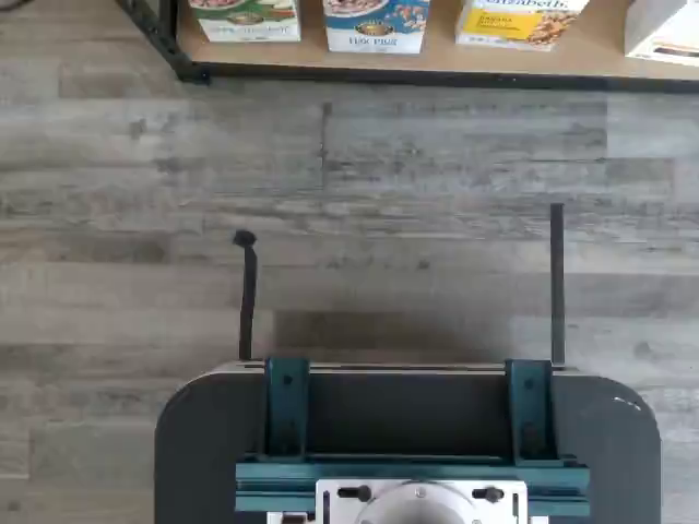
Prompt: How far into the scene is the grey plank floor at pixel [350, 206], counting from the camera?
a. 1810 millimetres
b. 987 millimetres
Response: b.

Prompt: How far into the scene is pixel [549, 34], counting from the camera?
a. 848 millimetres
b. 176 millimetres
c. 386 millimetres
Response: a.

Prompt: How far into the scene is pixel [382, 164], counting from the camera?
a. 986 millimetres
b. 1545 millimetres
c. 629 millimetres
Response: a.

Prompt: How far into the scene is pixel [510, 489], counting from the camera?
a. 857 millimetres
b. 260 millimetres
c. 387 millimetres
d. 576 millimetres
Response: d.

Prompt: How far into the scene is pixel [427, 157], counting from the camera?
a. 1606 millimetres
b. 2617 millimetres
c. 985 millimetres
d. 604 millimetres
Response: c.

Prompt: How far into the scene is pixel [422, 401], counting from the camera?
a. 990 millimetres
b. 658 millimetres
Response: b.

